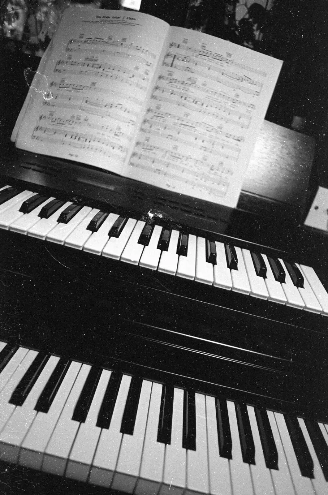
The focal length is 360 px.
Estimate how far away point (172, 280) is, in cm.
45.3
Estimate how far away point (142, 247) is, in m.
0.467
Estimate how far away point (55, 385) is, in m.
0.471
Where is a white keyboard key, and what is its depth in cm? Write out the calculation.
Position in the image: (111, 440)
Edge pixels: (98, 484), (127, 376)
Span in pixels = √((127 − 98)² + (484 − 376)²) = 112 px
Real span ≈ 13.4 cm
Depth = focal length × real span / span in pixels = 360 × 13.4 / 112 = 43.1 cm
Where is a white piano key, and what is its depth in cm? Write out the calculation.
Position in the image: (132, 446)
Edge pixels: (121, 490), (149, 381)
Span in pixels = √((149 − 121)² + (490 − 381)²) = 113 px
Real span ≈ 13.6 cm
Depth = focal length × real span / span in pixels = 360 × 13.6 / 113 = 43.3 cm
